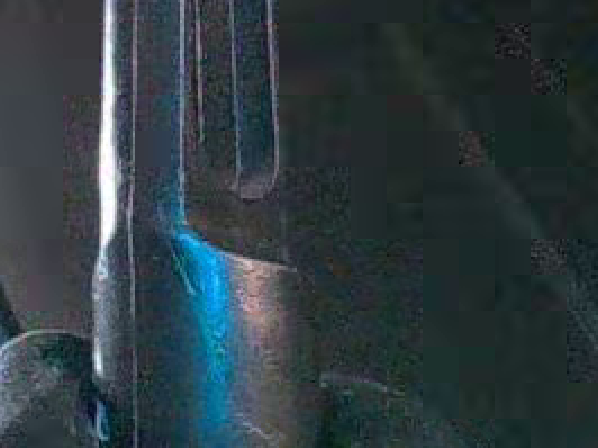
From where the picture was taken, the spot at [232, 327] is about 7.9 centimetres away.
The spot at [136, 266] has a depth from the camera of 8.0 centimetres.
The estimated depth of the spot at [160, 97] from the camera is 8.4 centimetres.
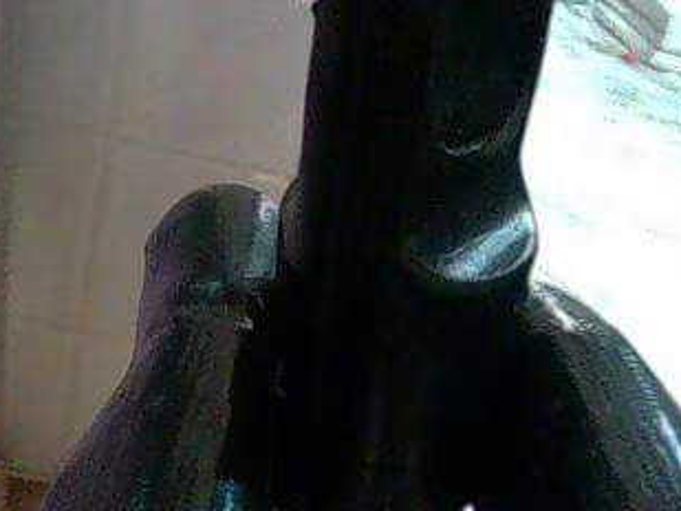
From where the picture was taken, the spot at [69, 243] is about 82.2 centimetres away.
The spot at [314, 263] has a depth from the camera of 7.5 centimetres.
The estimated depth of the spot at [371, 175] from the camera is 6.8 centimetres.
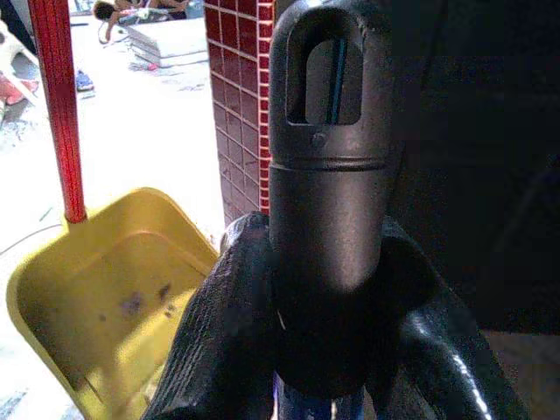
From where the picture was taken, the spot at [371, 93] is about 6.1 centimetres away.
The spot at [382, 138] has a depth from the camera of 6.3 centimetres.
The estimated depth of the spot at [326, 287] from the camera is 6.5 centimetres.
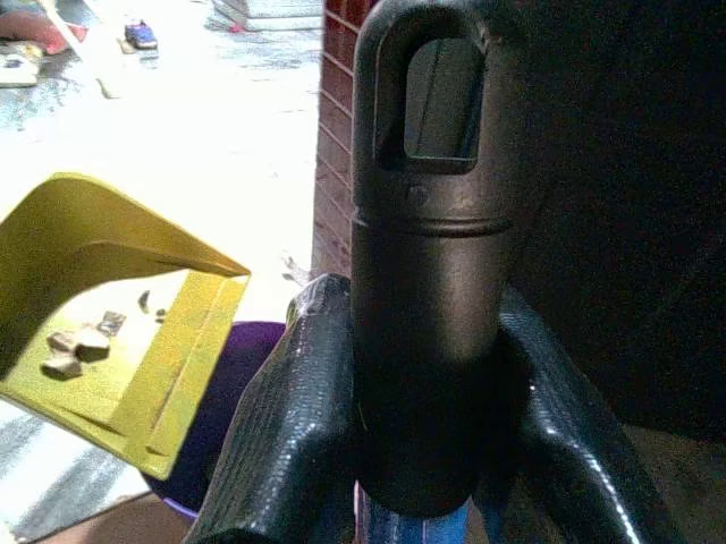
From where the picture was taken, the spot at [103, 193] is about 52.2 centimetres away.
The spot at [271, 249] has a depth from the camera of 121.4 centimetres.
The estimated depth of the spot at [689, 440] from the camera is 92.8 centimetres.
